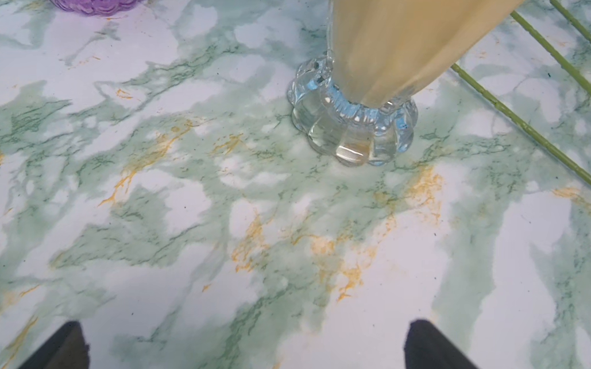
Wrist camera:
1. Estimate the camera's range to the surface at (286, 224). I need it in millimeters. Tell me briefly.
The scene depth at the surface at (286, 224) is 241 millimeters.
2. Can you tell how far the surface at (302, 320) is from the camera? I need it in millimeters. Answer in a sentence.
Seen from the camera, the surface at (302, 320) lies at a depth of 221 millimeters.
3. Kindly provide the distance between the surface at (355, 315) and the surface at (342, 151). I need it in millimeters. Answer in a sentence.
A straight line from the surface at (355, 315) to the surface at (342, 151) would be 95 millimeters long.
